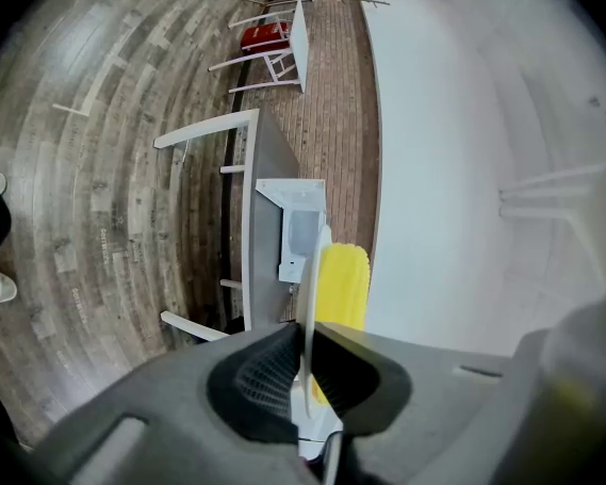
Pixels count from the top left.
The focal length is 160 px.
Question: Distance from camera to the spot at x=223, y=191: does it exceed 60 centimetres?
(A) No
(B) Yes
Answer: B

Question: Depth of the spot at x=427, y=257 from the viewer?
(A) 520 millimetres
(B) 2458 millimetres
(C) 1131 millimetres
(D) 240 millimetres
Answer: C

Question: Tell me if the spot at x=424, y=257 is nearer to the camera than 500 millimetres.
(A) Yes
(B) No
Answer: B

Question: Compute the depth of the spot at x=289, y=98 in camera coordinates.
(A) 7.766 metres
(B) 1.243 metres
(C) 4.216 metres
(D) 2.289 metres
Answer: B

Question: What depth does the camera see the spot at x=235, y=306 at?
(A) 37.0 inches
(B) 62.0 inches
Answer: B

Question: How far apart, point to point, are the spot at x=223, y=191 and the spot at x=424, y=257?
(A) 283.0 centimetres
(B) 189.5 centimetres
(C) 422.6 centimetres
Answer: B

